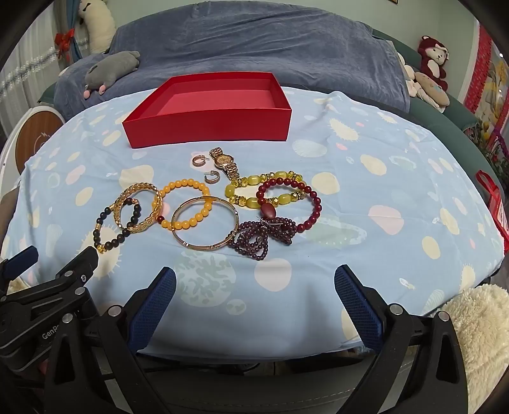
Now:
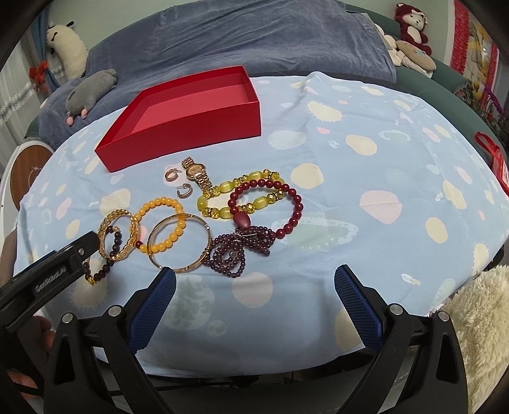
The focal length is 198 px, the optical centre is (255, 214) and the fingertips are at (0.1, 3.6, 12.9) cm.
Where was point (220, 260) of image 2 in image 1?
[246, 243]
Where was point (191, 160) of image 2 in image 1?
[220, 150]
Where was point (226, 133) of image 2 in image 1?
[254, 132]
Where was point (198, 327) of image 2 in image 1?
[216, 304]
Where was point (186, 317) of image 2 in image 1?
[205, 294]
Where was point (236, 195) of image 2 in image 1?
[264, 188]
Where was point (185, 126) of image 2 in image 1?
[215, 119]
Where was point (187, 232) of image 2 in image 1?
[213, 215]
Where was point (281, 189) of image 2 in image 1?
[304, 190]
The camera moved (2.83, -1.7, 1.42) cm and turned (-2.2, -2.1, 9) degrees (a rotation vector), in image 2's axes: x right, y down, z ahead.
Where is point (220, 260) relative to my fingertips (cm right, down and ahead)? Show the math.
In image 1: (246, 243)
Lens distortion: small
Corrected for the turn = (246, 243) rotated by (2.2, 2.1, -9) degrees = (257, 236)
Parallax in x = 257 - 220 = 37 px
Pixels from centre = 257 - 255 = 2 px
Depth = (focal length * move right - pixels from centre * move ahead) / parallax = (198 * 2.83 - 2 * 1.42) / 37 = (560.34 - 2.84) / 37 = 557.5 / 37 = 15.1 cm
Right of the camera = (x - centre x) * depth / focal length = (220 - 255) * 15.1 / 198 = -2.7 cm
Down from the camera = (y - centre y) * depth / focal length = (260 - 214) * 15.1 / 198 = 3.5 cm
Offset = (right, down, depth) - fingertips = (-2.7, 3.5, 15.1) - (0.1, 3.6, 12.9) = (-2.8, -0.1, 2.2) cm
Is that point where the fingertips would close? no
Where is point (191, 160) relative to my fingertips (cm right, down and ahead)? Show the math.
In image 1: (220, 150)
Lens distortion: too large to triangulate
Depth ≈ 21.8 cm
Right of the camera ≈ -7.5 cm
Down from the camera ≈ -6.4 cm
Offset = (right, down, depth) - fingertips = (-7.5, -6.4, 21.8) - (0.1, 3.6, 12.9) = (-7.6, -10.0, 8.9) cm
Is that point where the fingertips would close? no
